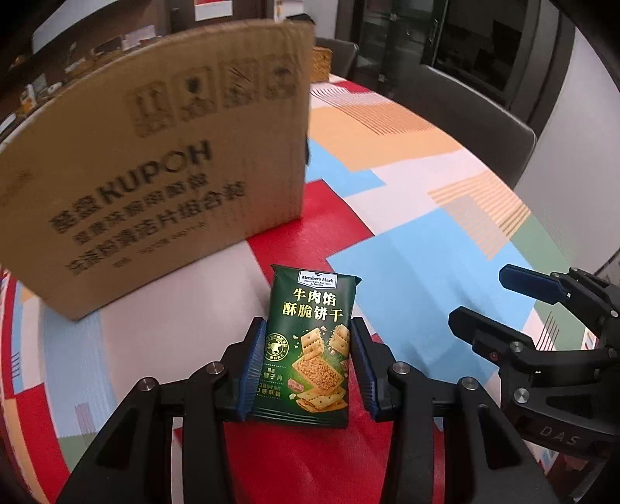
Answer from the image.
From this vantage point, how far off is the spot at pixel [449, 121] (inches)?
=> 15.7 in.
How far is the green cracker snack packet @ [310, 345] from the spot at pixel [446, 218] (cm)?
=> 19.9 cm.
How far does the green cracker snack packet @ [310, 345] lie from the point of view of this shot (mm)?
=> 104 mm.
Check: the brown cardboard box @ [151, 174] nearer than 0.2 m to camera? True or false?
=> True.
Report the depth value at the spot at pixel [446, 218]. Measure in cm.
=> 21.4 cm.
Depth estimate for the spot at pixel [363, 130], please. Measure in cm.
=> 30.3 cm.
